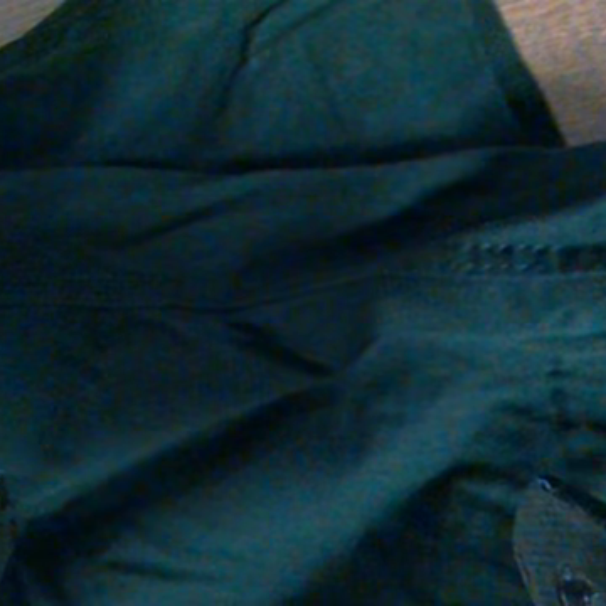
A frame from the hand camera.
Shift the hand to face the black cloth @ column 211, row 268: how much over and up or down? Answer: 1.8 cm to the left, then 0.5 cm up
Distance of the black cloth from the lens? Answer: approx. 18.3 cm
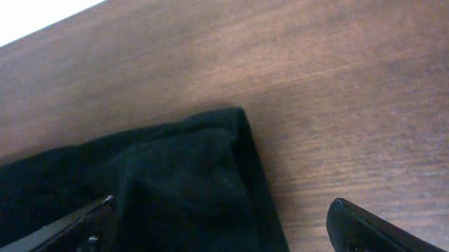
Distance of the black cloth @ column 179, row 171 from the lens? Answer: approx. 16.5 cm
